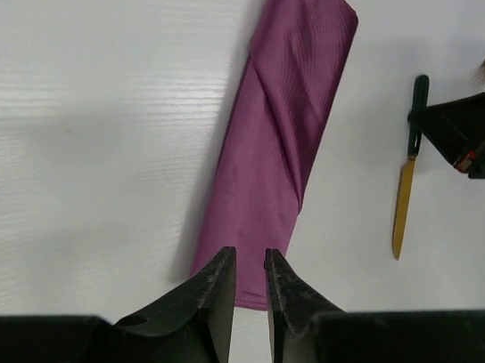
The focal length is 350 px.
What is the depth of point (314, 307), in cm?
8.2
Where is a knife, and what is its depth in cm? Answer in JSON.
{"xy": [423, 81], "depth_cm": 35.5}
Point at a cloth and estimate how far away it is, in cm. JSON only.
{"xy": [301, 41], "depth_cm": 25.8}
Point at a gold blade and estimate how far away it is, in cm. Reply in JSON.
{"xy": [406, 174], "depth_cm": 37.4}
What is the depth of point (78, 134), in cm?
21.8
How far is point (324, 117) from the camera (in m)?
0.285
